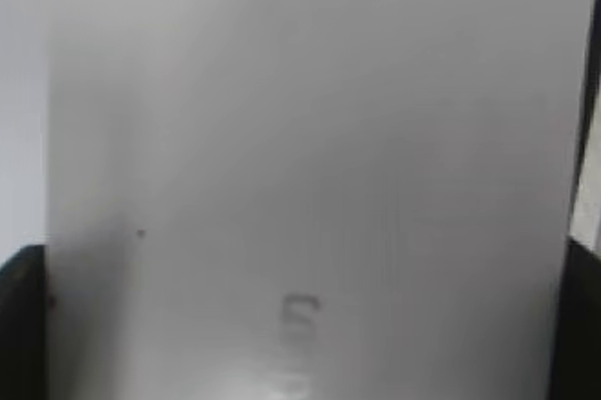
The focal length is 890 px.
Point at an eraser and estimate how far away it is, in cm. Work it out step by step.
Pixel: (307, 72)
Opposite edges: (50, 189), (569, 192)
Size in pixels = √((569 - 50)² + (192 - 189)²) = 519 px
Real size ≈ 6.2 cm
Distance from the camera = focal length · real size / size in pixels = 890 · 6.2 / 519 = 10.6 cm
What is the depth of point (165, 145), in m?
0.105
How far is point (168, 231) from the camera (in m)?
0.106
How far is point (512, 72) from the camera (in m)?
0.104
